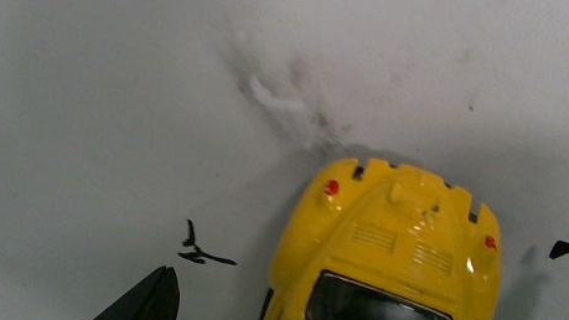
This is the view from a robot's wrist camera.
[request] From fingertips to the toy located at <387, 267>, what's the distance?
[reply] 1.5 centimetres
